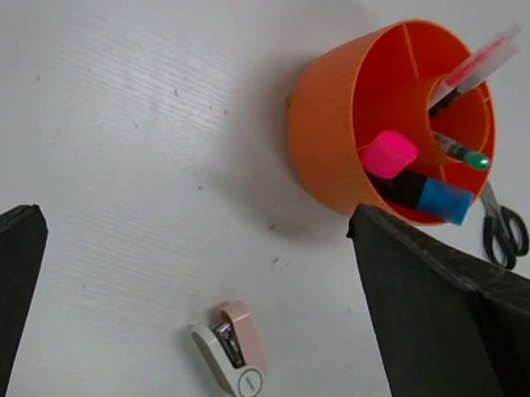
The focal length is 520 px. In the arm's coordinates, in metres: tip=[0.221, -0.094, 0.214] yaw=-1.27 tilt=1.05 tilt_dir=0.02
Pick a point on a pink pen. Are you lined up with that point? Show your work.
Pink pen: at (478, 63)
Where the gripper would land if it went straight down: (66, 212)
Error right in the picture ≈ 0.228 m
Error up in the picture ≈ 0.093 m
Picture right, in the arm's axes = (cos(yaw), sin(yaw)) = (cos(-1.27), sin(-1.27)) = (0.296, -0.955)
Picture up, in the arm's axes = (-sin(yaw), cos(yaw)) = (0.955, 0.296)
Move = error right × picture right + error up × picture up = 0.228 × (0.296, -0.955) + 0.093 × (0.955, 0.296) = (0.156, -0.190) m
Target = tip + move = (0.221, -0.094) + (0.156, -0.190) = (0.377, -0.284) m
Distance to move = √(0.156² + (-0.190)²) = 0.246 m
Lined up (within 0.02 m)? 0.246 ≥ 0.02, so no
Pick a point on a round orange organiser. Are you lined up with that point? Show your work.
Round orange organiser: at (333, 133)
Where the gripper would land if it went straight down: (66, 212)
Error right in the picture ≈ 0.160 m
Error up in the picture ≈ 0.052 m
Picture right, in the arm's axes = (cos(yaw), sin(yaw)) = (cos(-1.27), sin(-1.27)) = (0.296, -0.955)
Picture up, in the arm's axes = (-sin(yaw), cos(yaw)) = (0.955, 0.296)
Move = error right × picture right + error up × picture up = 0.160 × (0.296, -0.955) + 0.052 × (0.955, 0.296) = (0.097, -0.137) m
Target = tip + move = (0.221, -0.094) + (0.097, -0.137) = (0.318, -0.231) m
Distance to move = √(0.097² + (-0.137)²) = 0.168 m
Lined up (within 0.02 m)? 0.168 ≥ 0.02, so no
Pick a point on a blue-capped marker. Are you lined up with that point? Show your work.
Blue-capped marker: at (443, 200)
Where the gripper would land if it went straight down: (66, 212)
Error right in the picture ≈ 0.239 m
Error up in the picture ≈ 0.008 m
Picture right, in the arm's axes = (cos(yaw), sin(yaw)) = (cos(-1.27), sin(-1.27)) = (0.296, -0.955)
Picture up, in the arm's axes = (-sin(yaw), cos(yaw)) = (0.955, 0.296)
Move = error right × picture right + error up × picture up = 0.239 × (0.296, -0.955) + 0.008 × (0.955, 0.296) = (0.078, -0.226) m
Target = tip + move = (0.221, -0.094) + (0.078, -0.226) = (0.299, -0.320) m
Distance to move = √(0.078² + (-0.226)²) = 0.239 m
Lined up (within 0.02 m)? 0.239 ≥ 0.02, so no
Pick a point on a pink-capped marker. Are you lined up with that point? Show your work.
Pink-capped marker: at (391, 153)
Where the gripper would land if it went straight down: (66, 212)
Error right in the picture ≈ 0.168 m
Error up in the picture ≈ 0.035 m
Picture right, in the arm's axes = (cos(yaw), sin(yaw)) = (cos(-1.27), sin(-1.27)) = (0.296, -0.955)
Picture up, in the arm's axes = (-sin(yaw), cos(yaw)) = (0.955, 0.296)
Move = error right × picture right + error up × picture up = 0.168 × (0.296, -0.955) + 0.035 × (0.955, 0.296) = (0.083, -0.150) m
Target = tip + move = (0.221, -0.094) + (0.083, -0.150) = (0.304, -0.244) m
Distance to move = √(0.083² + (-0.150)²) = 0.171 m
Lined up (within 0.02 m)? 0.171 ≥ 0.02, so no
